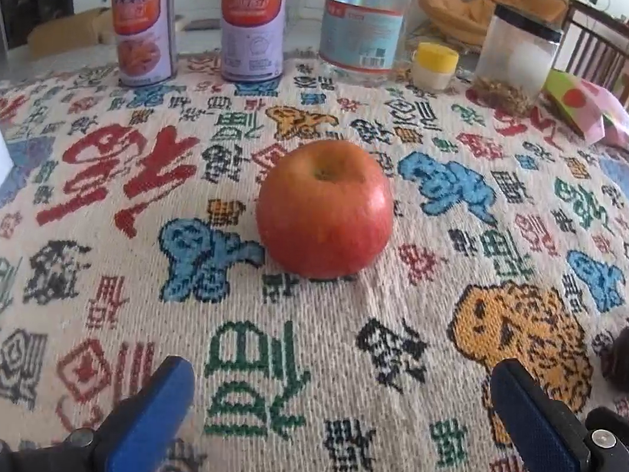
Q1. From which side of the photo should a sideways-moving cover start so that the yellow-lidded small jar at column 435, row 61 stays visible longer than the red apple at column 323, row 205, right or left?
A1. left

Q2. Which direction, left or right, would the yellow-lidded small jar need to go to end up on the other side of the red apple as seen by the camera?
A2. left

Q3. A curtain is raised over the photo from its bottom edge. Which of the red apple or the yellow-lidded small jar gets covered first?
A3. the red apple

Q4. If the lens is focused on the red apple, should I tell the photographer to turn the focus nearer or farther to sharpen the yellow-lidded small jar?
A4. farther

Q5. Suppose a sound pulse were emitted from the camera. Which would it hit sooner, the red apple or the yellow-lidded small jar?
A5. the red apple

